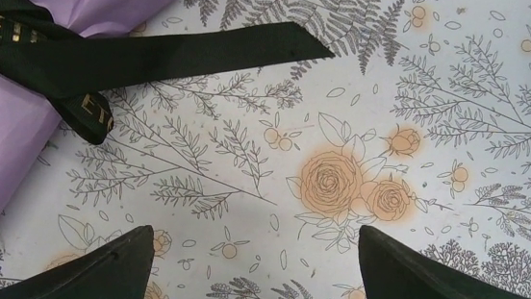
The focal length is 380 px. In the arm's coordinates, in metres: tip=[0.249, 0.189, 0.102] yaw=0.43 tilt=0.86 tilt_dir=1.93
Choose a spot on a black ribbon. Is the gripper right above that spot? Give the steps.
Black ribbon: at (0, 30)
Spot straight below the gripper: (245, 214)
Error right in the image ≈ -0.107 m
Error up in the image ≈ 0.085 m
Image right, in the arm's axes = (cos(yaw), sin(yaw)) = (cos(0.43), sin(0.43)) = (0.909, 0.417)
Image up, in the arm's axes = (-sin(yaw), cos(yaw)) = (-0.417, 0.909)
Move = error right × image right + error up × image up = -0.107 × (0.909, 0.417) + 0.085 × (-0.417, 0.909) = (-0.133, 0.033) m
Target = tip + move = (0.249, 0.189) + (-0.133, 0.033) = (0.116, 0.222) m
Distance to move = √((-0.133)² + 0.033²) = 0.137 m
Lined up (within 0.02 m)? 0.137 ≥ 0.02, so no
